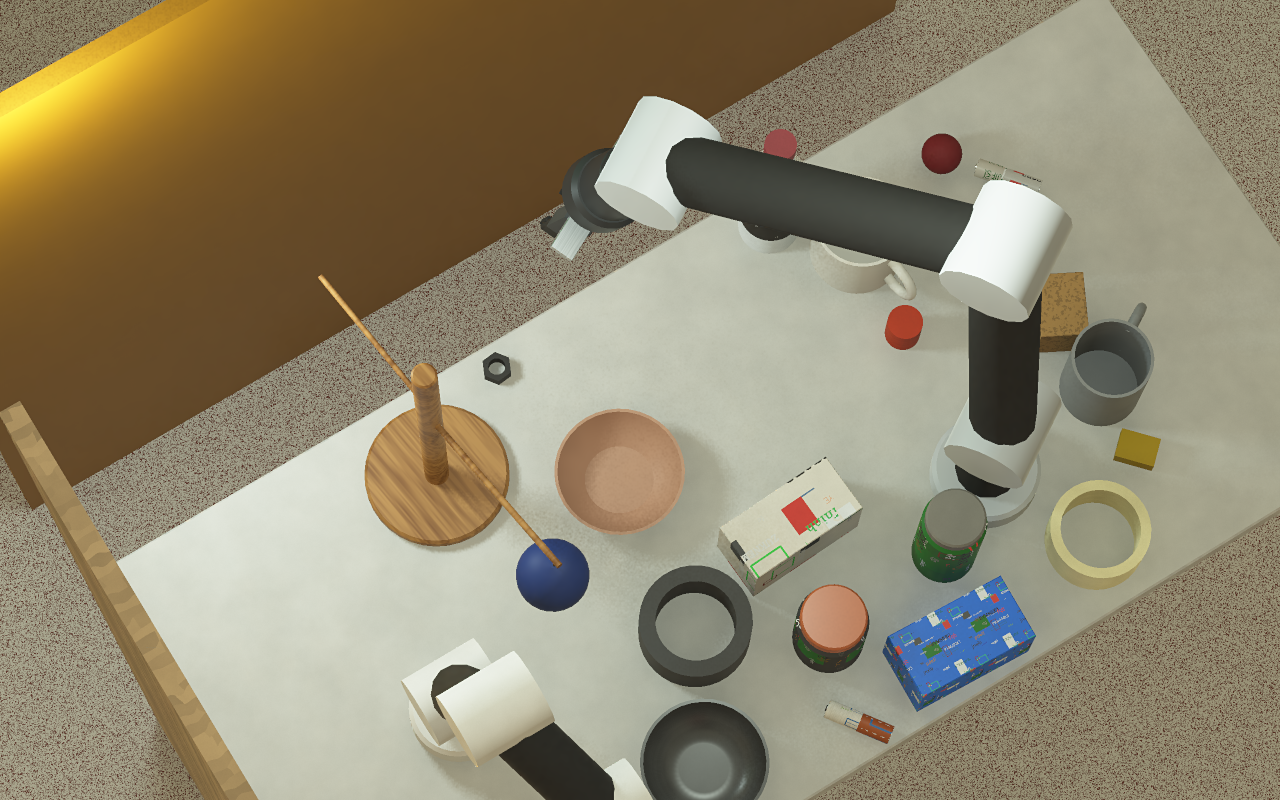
The range from the camera to the cylinder at pixel [903, 327] is 3.76 meters.
From where the picture was taken, the jar at pixel [830, 628] is about 3.62 meters away.
The depth of the spot at pixel [197, 437] exceeds that of the ball at pixel [941, 153] by 0.68 meters.
